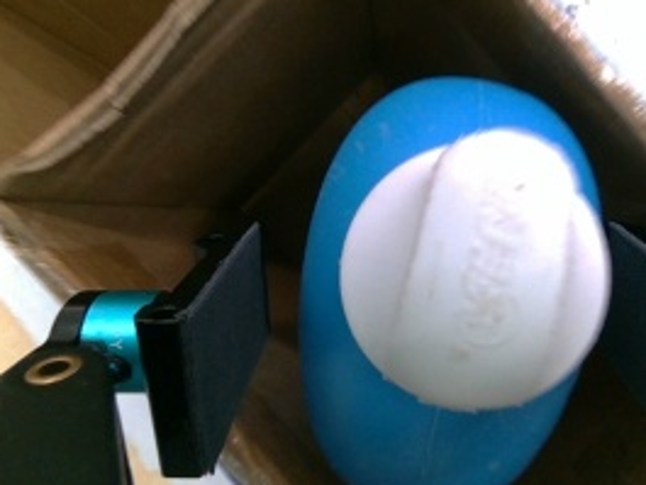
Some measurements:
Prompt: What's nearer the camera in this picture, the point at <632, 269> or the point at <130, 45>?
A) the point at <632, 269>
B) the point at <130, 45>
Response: A

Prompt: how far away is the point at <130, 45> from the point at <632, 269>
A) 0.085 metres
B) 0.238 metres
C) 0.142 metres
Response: B

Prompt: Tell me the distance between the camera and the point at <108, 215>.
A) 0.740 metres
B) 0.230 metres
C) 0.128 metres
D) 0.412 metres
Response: C

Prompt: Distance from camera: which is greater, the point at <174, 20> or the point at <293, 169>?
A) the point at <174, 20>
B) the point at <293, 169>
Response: B

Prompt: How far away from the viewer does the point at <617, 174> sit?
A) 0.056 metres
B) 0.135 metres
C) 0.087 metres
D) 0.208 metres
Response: C

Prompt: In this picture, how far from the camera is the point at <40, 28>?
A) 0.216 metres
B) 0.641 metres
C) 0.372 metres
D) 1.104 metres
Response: A

